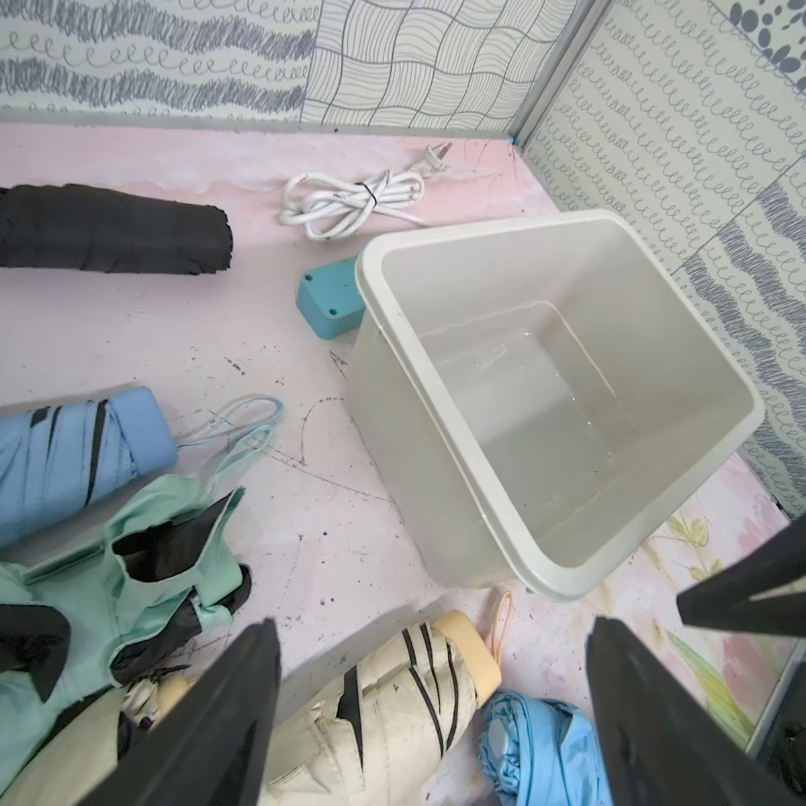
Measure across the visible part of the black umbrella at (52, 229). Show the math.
Real size ≈ 5.2 cm
Endpoints: (51, 266), (55, 186)
Size in the image = sqrt((55 - 51)^2 + (266 - 186)^2) = 80 px
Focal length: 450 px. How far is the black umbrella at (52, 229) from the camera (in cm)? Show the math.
Distance from the camera = focal length * real size / size in the image = 450 * 5.2 / 80 = 29.2 cm
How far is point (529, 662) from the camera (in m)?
0.339
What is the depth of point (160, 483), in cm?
26.2
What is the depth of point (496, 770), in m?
0.264
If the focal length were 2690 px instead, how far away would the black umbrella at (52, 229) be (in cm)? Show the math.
Distance from the camera = focal length * real size / size in the image = 2690 * 5.2 / 80 = 174.8 cm
